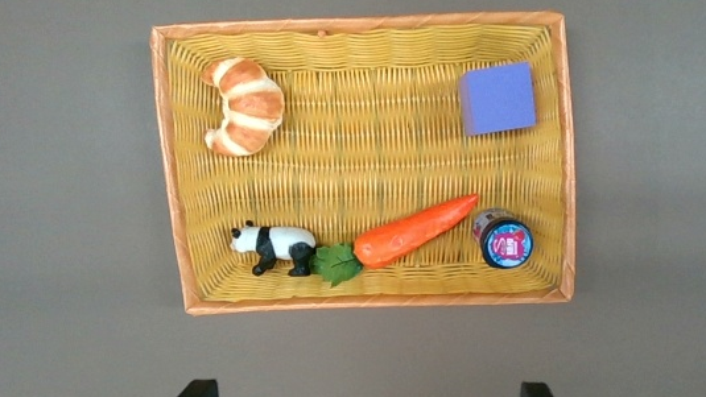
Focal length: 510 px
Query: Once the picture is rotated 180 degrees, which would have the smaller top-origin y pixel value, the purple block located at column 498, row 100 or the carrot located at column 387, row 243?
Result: The carrot
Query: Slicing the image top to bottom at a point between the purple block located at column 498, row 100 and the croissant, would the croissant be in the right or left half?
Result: Left
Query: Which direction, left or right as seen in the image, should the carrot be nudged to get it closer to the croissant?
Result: Left
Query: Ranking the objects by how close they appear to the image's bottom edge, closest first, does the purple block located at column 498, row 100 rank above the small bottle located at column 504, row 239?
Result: No
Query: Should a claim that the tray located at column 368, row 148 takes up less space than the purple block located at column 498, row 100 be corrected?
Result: Yes
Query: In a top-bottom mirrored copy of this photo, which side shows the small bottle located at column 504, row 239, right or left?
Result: Right
